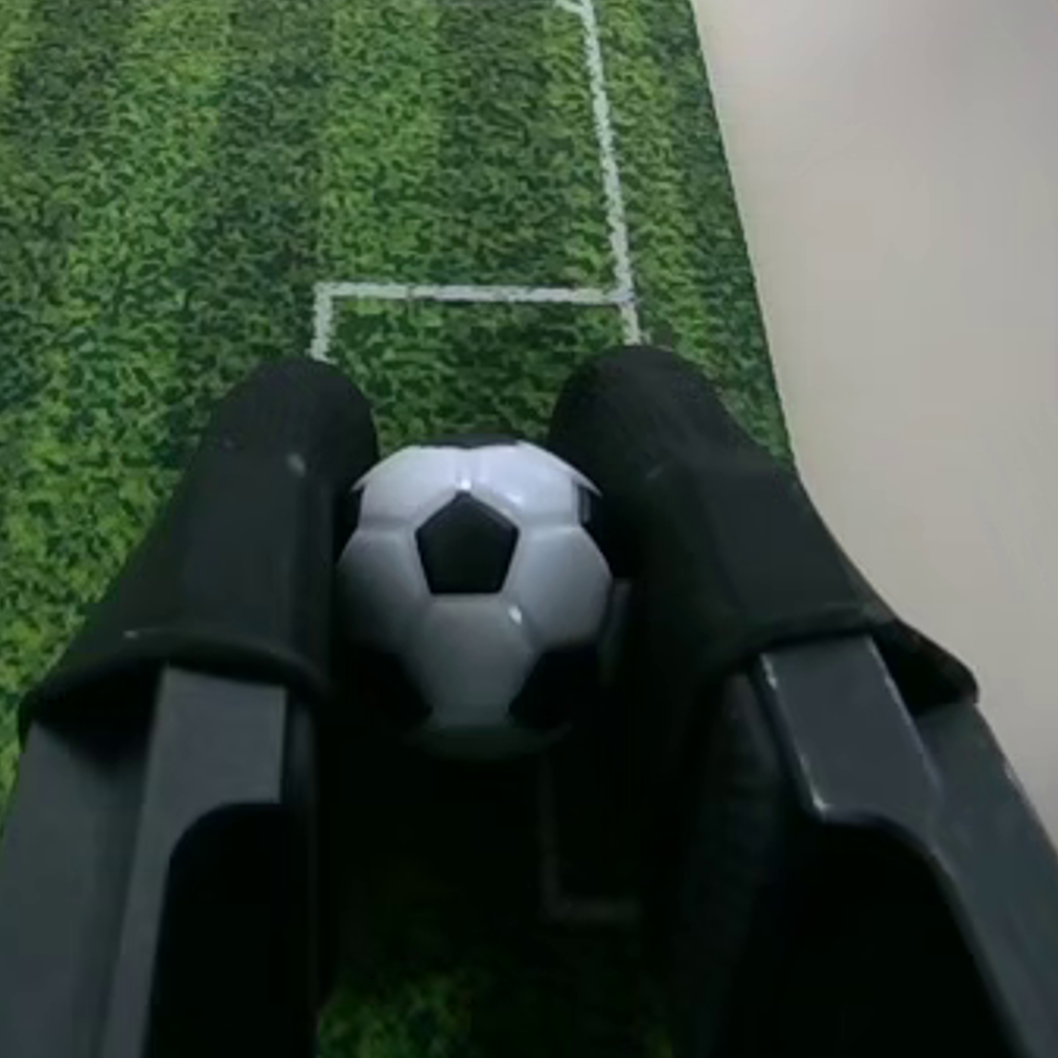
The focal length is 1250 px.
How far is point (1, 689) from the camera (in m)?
0.09
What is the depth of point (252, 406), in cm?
8.7
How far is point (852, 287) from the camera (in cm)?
12.1
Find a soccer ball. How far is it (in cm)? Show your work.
Location: (472, 572)
Endpoints: (475, 444), (475, 755)
Span in pixels = 755 − 444 = 311 px
Actual span ≈ 2.0 cm
Depth = focal length × actual span ÷ span in pixels = 1250 × 2.0 ÷ 311 = 8.0 cm
